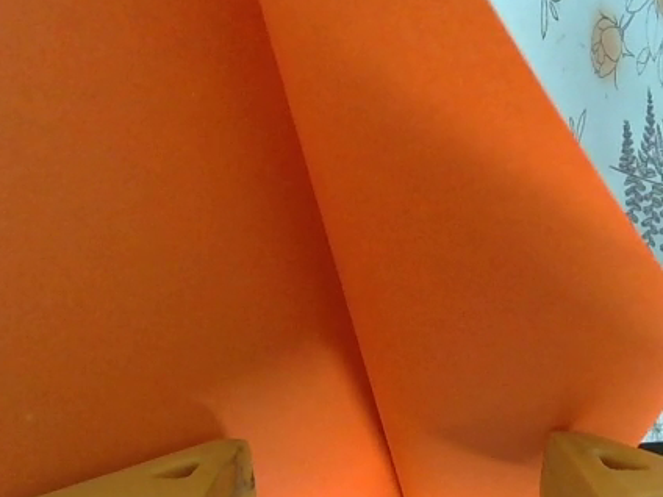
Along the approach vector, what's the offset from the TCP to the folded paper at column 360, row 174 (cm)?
0.8 centimetres

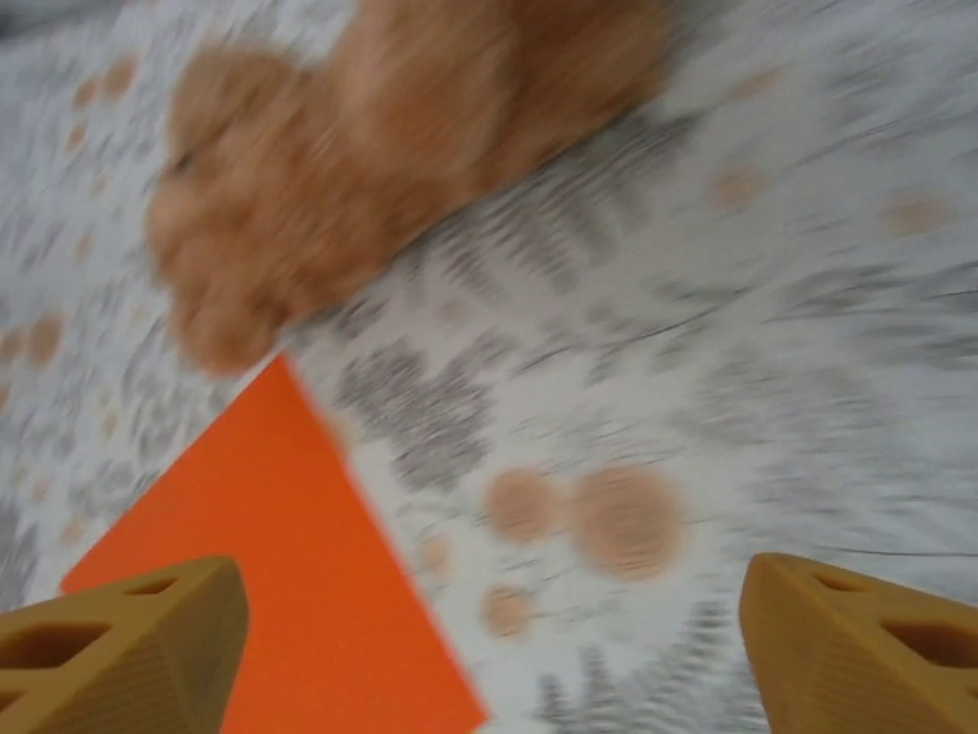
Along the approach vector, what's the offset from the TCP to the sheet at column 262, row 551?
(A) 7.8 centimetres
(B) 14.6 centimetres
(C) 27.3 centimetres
B

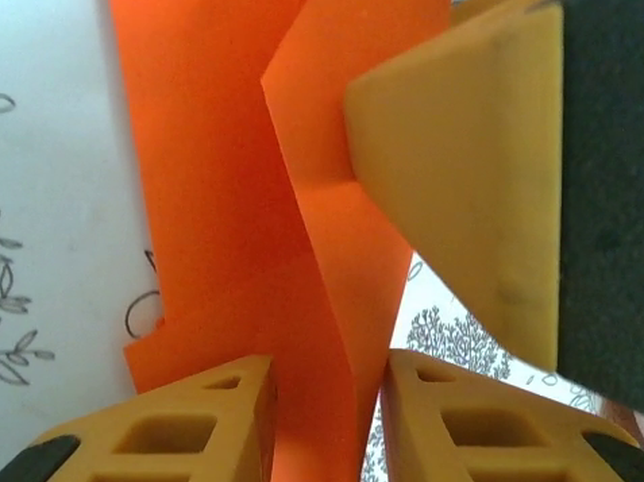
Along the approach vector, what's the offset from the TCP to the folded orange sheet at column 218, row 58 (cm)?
2.1 centimetres

